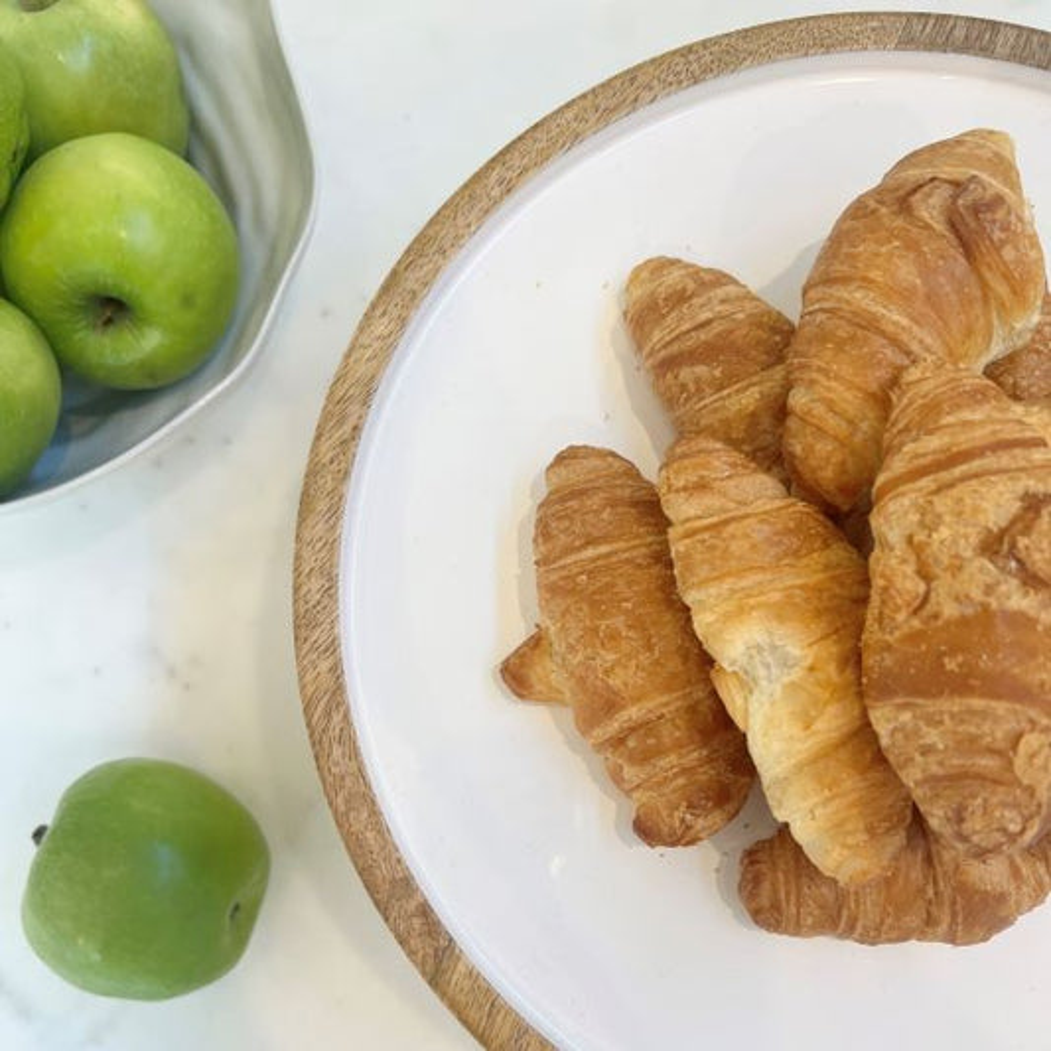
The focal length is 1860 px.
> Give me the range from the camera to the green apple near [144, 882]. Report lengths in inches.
Approximately 22.4 inches.
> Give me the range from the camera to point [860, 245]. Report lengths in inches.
Approximately 20.9 inches.
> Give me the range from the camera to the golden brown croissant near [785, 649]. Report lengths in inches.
Approximately 19.9 inches.
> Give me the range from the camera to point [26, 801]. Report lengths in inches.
Approximately 24.1 inches.
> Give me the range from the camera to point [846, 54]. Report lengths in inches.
Approximately 23.1 inches.
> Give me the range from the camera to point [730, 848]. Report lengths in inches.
Approximately 21.9 inches.
